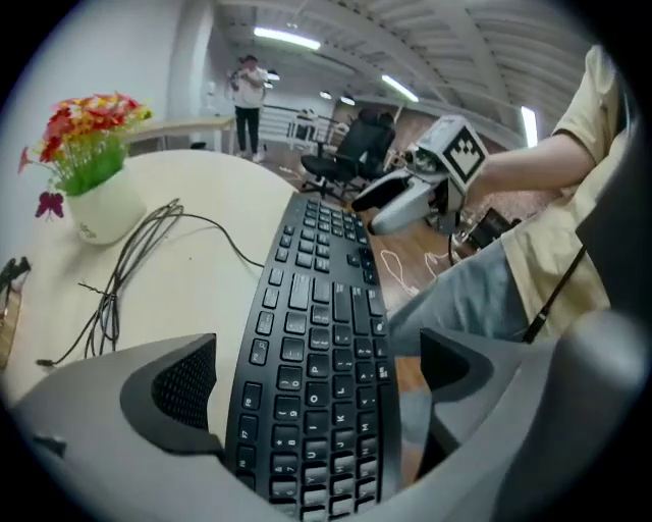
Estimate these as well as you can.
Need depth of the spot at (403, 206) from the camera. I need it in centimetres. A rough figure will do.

20

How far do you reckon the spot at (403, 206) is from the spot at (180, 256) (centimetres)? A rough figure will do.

32

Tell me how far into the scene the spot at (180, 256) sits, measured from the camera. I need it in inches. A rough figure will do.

6

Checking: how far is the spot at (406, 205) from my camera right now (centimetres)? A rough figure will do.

19

